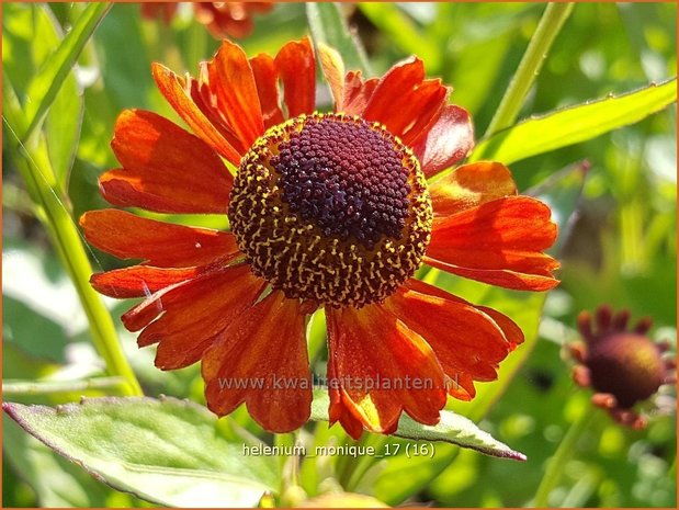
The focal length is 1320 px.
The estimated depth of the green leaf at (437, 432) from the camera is 13.9 cm.
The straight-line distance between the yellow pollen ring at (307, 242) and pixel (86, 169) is 6.9 cm.
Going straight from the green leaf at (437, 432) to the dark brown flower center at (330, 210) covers 2.6 cm.
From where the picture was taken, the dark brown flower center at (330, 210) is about 14.0 cm away.
